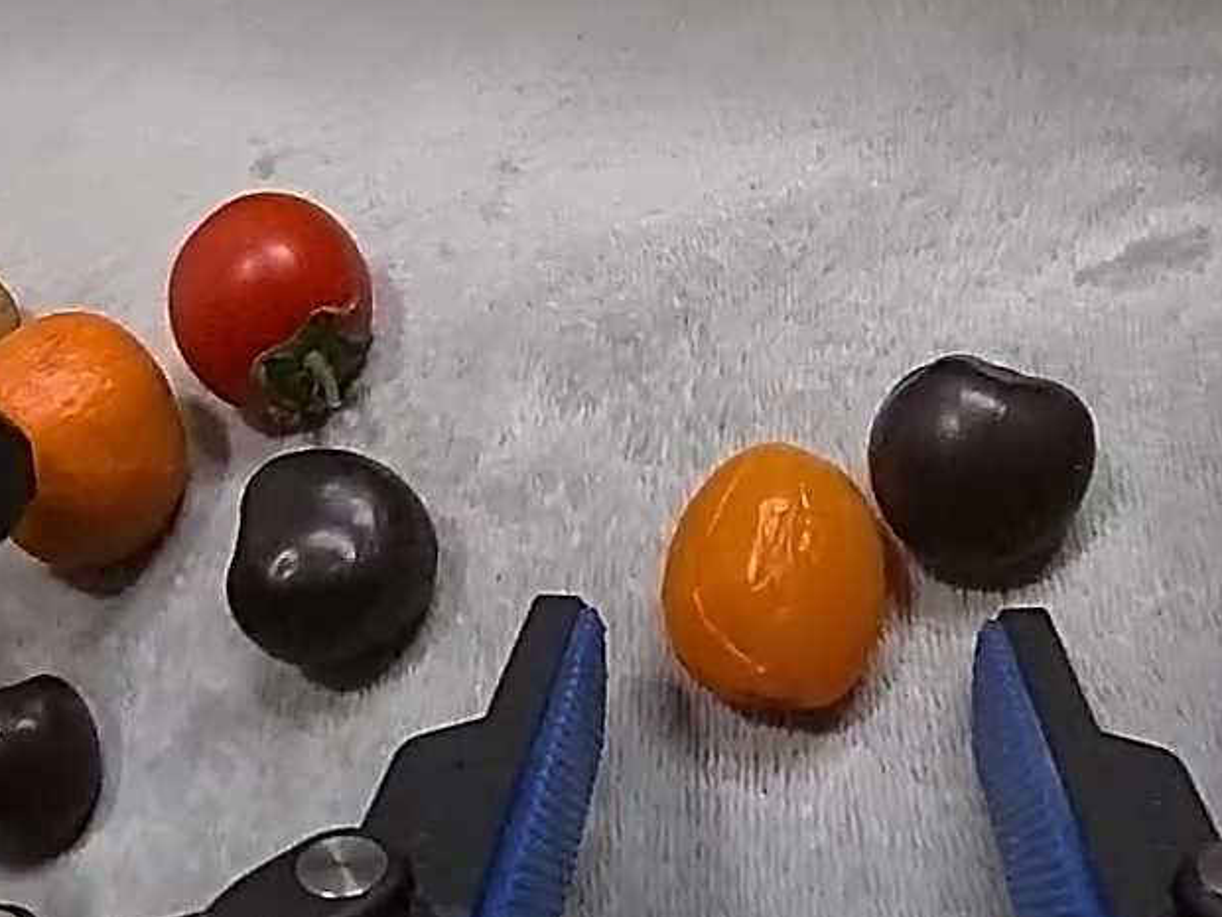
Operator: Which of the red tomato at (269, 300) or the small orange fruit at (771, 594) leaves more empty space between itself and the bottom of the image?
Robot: the red tomato
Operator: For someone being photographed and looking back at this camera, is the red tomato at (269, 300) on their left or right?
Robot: right
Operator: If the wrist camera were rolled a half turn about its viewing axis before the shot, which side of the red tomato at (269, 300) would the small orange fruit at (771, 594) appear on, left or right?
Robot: left
